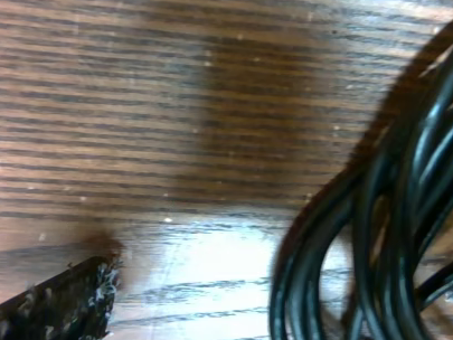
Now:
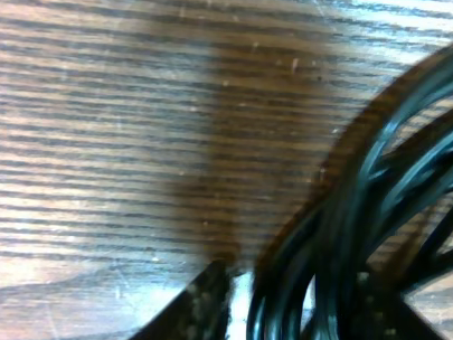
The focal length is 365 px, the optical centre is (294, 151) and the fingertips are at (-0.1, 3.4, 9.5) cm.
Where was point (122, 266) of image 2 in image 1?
[135, 227]
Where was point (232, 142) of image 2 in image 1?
[246, 99]
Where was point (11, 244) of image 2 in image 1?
[23, 204]
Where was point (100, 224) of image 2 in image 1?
[112, 183]
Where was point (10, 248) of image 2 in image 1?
[22, 209]
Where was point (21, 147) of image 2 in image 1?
[33, 103]
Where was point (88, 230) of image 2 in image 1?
[101, 190]
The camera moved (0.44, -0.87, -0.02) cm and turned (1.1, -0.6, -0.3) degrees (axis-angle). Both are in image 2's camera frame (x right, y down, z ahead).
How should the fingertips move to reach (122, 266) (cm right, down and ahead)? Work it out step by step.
In image 1: (135, 227)
Lens distortion: small
With the camera's turn undone = (135, 227) rotated by (-1.1, 0.6, 0.3) degrees = (138, 233)
Shift in y = 233 - 266 = -33 px
Pixels from centre = 233 - 151 = 82 px
Depth = (focal length * move down - pixels from centre * move ahead) / shift = (365 * (-0.87) - 82 * (-0.02)) / (-33) = (-317.55 - (-1.64)) / (-33) = -315.91 / (-33) = 9.6 cm
Right of the camera = (x - centre x) * depth / focal length = (122 - 294) * 9.6 / 365 = -4.5 cm
Down from the camera = (y - centre y) * depth / focal length = (266 - 151) * 9.6 / 365 = 3.0 cm
Offset = (right, down, depth) - fingertips = (-4.5, 3.0, 9.6) - (-0.1, 3.4, 9.5) = (-4.4, -0.4, 0.1) cm
Is that point where the fingertips would close? maybe
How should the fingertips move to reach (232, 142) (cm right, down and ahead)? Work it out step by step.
In image 1: (246, 99)
Lens distortion: small
With the camera's turn undone = (246, 99) rotated by (-1.1, 0.6, 0.3) degrees = (250, 106)
Shift in y = 106 - 142 = -36 px
Pixels from centre = 106 - 151 = -45 px
Depth = (focal length * move down - pixels from centre * move ahead) / shift = (365 * (-0.87) - (-45) * (-0.02)) / (-36) = (-317.55 - 0.9) / (-36) = -318.45 / (-36) = 8.8 cm
Right of the camera = (x - centre x) * depth / focal length = (232 - 294) * 8.8 / 365 = -1.5 cm
Down from the camera = (y - centre y) * depth / focal length = (142 - 151) * 8.8 / 365 = -0.2 cm
Offset = (right, down, depth) - fingertips = (-1.5, -0.2, 8.8) - (-0.1, 3.4, 9.5) = (-1.4, -3.6, -0.7) cm
Is that point where the fingertips would close? no
